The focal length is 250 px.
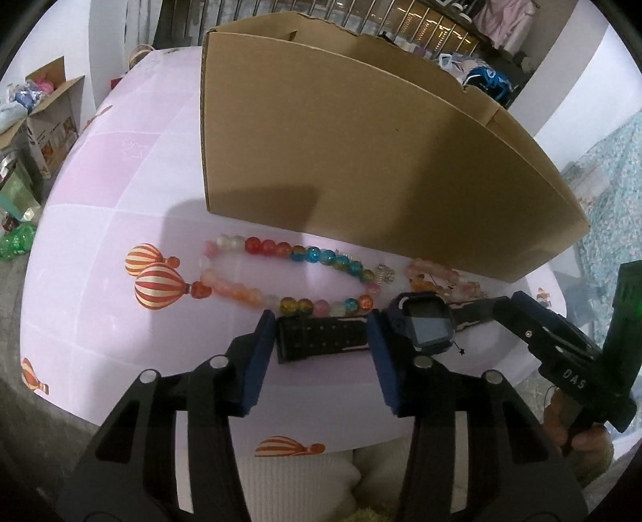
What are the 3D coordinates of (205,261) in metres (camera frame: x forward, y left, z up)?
(0.132, 0.068, -0.003)

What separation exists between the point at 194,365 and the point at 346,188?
12.2 centimetres

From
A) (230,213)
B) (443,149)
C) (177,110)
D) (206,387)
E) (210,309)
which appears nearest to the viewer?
(206,387)

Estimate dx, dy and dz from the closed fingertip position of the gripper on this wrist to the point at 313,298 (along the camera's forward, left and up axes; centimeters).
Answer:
(1.1, 0.5, 1.0)

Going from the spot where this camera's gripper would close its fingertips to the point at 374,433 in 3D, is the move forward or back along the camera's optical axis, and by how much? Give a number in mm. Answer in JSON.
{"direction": "back", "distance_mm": 20}

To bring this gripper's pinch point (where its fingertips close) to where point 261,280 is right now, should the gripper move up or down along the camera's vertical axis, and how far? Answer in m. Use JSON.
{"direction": "up", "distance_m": 0.021}

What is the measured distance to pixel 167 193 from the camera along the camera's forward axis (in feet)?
0.476

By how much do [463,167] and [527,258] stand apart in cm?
14.6

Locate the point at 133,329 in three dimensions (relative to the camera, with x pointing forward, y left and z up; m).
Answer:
(0.100, 0.101, -0.039)

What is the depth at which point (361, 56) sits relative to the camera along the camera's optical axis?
0.212m

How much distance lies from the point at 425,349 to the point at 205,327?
4.86 inches

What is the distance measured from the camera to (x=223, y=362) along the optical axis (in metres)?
0.073

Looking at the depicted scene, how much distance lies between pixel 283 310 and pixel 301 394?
4.6cm

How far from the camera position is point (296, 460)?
9.5 cm

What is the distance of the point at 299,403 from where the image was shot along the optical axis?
0.110m

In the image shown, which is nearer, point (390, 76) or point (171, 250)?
point (390, 76)

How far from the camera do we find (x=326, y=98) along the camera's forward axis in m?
0.083

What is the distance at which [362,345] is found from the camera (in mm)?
127

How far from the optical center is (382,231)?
0.159 metres

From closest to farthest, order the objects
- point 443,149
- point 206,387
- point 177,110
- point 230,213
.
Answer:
point 206,387 → point 443,149 → point 230,213 → point 177,110

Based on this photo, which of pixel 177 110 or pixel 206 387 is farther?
pixel 177 110

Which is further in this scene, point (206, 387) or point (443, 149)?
point (443, 149)

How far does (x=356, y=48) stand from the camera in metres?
0.204

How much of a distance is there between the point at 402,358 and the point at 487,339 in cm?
14.6

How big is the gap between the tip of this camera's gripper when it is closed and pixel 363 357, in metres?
0.033

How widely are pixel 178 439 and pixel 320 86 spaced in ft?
0.561

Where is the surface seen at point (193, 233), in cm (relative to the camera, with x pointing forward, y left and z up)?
(13.8, 8.0, 1.4)
